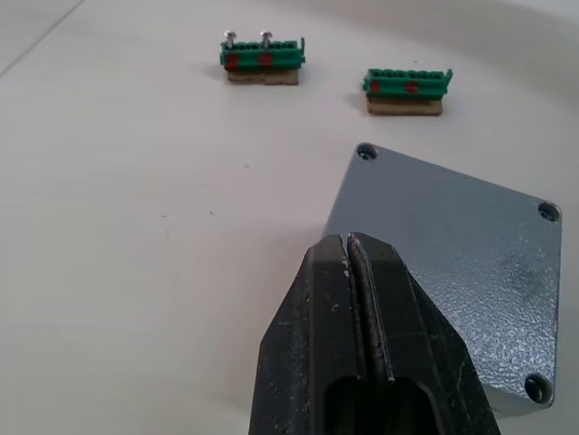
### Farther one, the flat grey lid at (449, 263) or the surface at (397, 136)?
My answer is the surface at (397, 136).

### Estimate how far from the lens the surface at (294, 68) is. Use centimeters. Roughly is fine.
Around 25 cm.

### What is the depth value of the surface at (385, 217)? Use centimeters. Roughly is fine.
I'd estimate 13 cm.

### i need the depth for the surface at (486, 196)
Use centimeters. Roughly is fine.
Maybe 14 cm.

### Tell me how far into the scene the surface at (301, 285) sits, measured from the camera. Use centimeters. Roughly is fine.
The depth is 7 cm.

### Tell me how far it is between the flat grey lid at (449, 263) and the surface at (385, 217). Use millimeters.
Somewhere around 24 mm.

